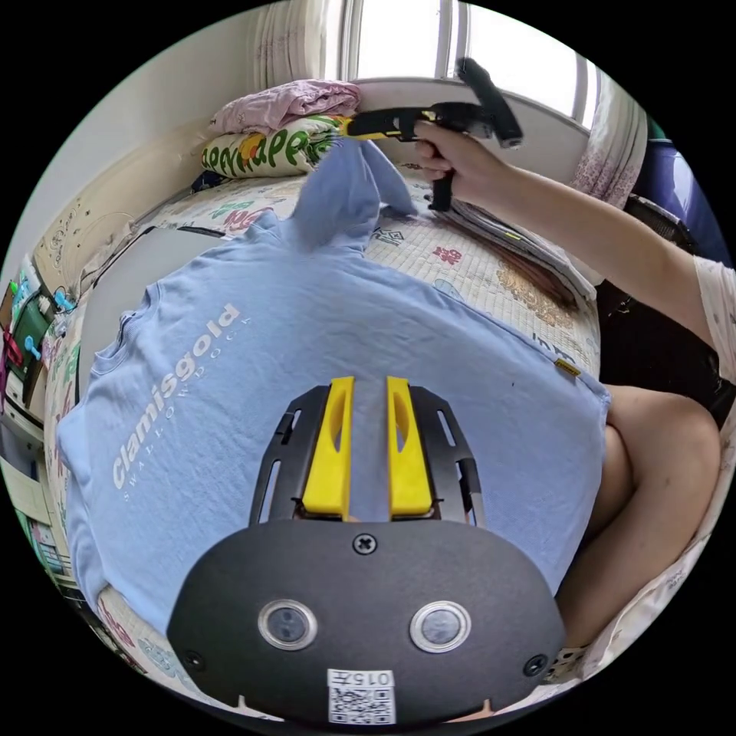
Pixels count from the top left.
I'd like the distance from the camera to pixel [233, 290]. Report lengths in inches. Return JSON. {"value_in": 9.7}
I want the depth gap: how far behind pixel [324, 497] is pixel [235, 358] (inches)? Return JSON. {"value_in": 5.4}
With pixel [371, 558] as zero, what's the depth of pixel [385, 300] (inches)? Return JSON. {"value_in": 8.0}
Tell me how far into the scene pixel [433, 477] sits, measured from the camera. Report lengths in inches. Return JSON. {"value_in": 2.7}
